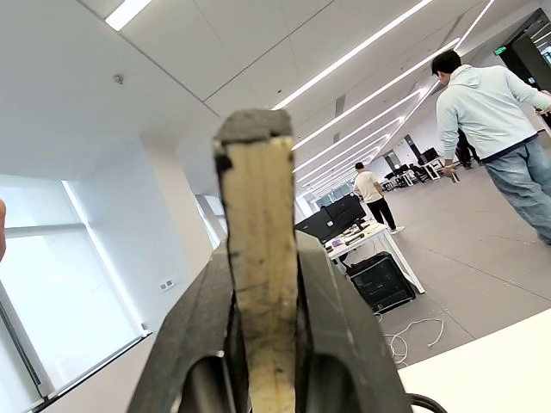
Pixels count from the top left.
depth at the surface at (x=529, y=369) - 45 centimeters.
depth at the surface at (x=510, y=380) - 45 centimeters.
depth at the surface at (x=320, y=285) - 6 centimeters.
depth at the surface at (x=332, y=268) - 7 centimeters.
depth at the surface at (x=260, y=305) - 6 centimeters.
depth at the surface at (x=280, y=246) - 6 centimeters.
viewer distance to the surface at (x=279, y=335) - 6 centimeters.
